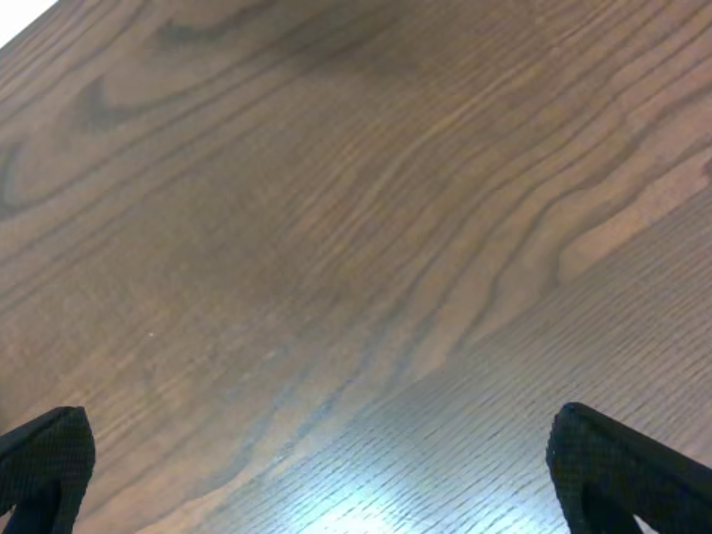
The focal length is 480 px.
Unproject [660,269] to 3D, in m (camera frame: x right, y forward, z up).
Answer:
(0.178, 0.296, -0.001)

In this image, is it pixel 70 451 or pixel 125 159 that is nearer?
pixel 70 451

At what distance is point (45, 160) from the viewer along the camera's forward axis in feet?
1.033

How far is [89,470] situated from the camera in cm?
9.2

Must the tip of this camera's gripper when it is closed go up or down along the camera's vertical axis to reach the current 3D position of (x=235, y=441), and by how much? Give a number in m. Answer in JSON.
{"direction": "down", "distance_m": 0.079}

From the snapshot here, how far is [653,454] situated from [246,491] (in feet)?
0.938

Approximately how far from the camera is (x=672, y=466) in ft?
0.227

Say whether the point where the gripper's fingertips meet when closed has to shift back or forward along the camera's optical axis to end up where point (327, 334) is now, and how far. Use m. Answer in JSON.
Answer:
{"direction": "forward", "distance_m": 0.210}

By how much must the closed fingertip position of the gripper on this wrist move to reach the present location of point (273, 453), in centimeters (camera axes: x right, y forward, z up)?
(-4.5, 21.1, -8.5)

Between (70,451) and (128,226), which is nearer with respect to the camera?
(70,451)

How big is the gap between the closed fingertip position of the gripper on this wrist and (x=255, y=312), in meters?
0.220

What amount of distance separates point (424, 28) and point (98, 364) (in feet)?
1.003

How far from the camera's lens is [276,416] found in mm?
306

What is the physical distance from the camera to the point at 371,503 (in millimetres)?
303

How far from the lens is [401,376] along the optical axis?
30.3cm

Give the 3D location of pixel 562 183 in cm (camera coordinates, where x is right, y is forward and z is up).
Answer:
(12.4, 29.9, 5.1)

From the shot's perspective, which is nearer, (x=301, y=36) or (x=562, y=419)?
(x=562, y=419)

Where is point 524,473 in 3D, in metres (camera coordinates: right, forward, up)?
(0.101, 0.298, -0.125)

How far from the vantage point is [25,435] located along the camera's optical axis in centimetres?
7.4

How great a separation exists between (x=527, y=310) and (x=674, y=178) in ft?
0.376

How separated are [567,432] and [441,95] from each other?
252 millimetres

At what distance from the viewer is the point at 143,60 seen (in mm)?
312

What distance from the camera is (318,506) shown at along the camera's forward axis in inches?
11.98

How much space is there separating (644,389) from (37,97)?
0.435m

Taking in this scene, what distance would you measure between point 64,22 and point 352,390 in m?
0.318
